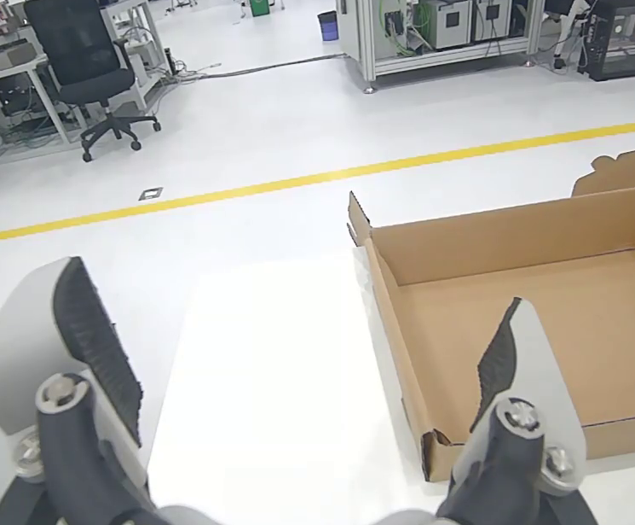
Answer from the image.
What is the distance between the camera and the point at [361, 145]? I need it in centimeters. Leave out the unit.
240.2

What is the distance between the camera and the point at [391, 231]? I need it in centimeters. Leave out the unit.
42.3

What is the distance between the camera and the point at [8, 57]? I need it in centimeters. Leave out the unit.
287.0

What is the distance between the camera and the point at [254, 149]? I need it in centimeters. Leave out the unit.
256.1

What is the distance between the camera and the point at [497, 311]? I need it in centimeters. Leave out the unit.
39.4

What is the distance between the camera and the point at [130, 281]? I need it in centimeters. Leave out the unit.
169.8

